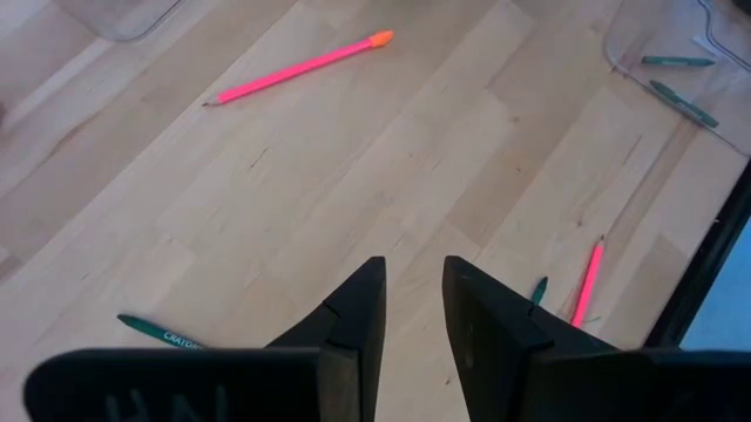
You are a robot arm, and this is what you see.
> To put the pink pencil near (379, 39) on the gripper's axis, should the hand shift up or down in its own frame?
up
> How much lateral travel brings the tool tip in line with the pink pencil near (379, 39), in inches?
left: 0.4 inches
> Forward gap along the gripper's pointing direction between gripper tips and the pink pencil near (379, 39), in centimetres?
30.3 centimetres
